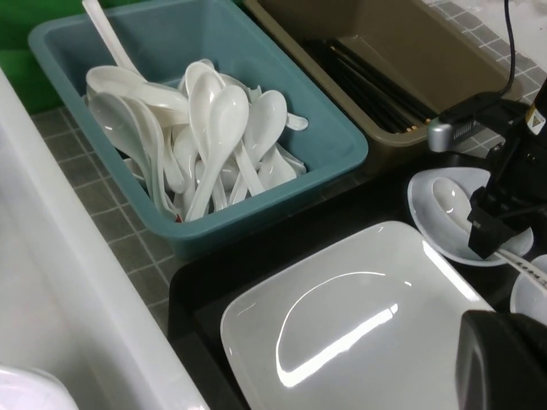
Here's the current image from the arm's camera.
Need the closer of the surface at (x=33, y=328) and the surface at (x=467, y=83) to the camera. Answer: the surface at (x=33, y=328)
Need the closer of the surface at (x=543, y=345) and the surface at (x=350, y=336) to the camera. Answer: the surface at (x=543, y=345)
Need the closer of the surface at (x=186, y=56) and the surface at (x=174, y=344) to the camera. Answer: the surface at (x=174, y=344)
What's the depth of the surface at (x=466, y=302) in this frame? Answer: about 0.482 metres
